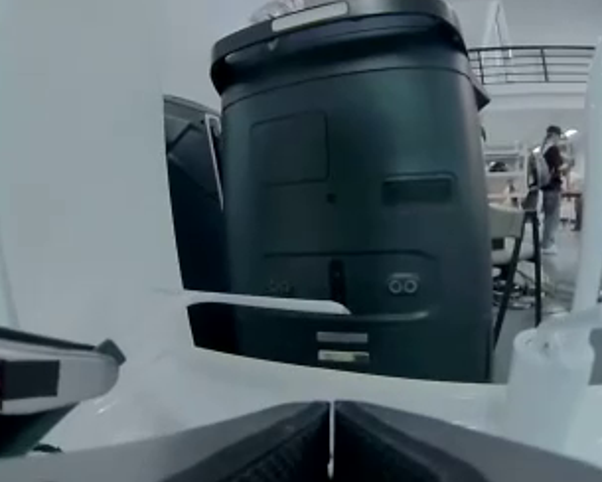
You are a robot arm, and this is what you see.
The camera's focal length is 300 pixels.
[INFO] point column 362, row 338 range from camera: 517 mm
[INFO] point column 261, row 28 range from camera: 452 mm
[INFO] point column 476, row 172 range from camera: 455 mm
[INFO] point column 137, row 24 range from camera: 370 mm
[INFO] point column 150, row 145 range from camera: 414 mm
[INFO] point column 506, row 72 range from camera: 4116 mm
